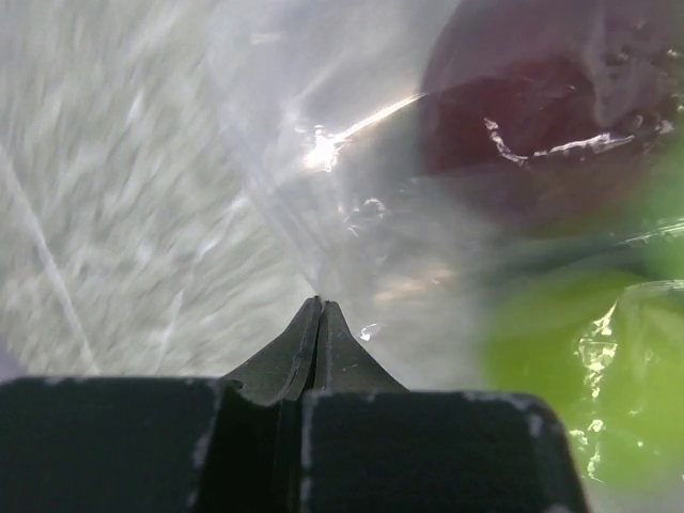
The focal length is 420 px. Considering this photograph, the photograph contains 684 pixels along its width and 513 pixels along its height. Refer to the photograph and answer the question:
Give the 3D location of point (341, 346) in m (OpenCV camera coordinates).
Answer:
(0.000, 0.021, 0.099)

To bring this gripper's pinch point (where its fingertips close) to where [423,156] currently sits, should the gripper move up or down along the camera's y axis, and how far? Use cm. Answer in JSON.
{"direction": "up", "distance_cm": 6.1}

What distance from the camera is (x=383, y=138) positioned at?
0.180 metres

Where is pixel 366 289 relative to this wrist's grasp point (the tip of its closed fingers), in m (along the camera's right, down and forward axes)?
(0.019, -0.003, 0.059)

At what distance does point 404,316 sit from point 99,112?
182 millimetres

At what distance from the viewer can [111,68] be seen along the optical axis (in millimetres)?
195

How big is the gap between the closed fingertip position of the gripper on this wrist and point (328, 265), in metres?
0.062

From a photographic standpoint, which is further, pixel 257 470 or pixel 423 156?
pixel 423 156

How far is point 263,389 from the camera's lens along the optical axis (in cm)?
7.2

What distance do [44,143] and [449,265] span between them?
0.717ft

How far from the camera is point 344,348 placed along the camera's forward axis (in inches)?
3.84

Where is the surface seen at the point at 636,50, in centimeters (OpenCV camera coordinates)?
(10.1, -7.1, 14.1)

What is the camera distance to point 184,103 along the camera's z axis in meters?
0.194

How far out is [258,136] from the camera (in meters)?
0.193

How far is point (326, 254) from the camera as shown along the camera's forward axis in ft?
0.683

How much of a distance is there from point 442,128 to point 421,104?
0.044ft

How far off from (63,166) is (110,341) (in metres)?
0.112

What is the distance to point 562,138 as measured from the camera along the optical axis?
15.6cm

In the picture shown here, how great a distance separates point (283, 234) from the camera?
0.210 m

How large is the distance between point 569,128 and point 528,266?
5.6 cm

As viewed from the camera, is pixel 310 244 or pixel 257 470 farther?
pixel 310 244

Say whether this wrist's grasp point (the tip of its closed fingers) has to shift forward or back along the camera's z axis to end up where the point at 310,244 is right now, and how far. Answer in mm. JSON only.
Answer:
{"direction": "forward", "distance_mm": 59}

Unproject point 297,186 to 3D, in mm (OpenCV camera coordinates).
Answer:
(-20, -34, 198)

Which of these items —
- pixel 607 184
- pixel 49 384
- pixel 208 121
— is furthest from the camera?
pixel 208 121

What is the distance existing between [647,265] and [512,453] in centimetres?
15.5

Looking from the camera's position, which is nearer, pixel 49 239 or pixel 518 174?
pixel 518 174

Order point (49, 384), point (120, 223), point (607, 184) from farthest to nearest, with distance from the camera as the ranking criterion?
1. point (120, 223)
2. point (607, 184)
3. point (49, 384)
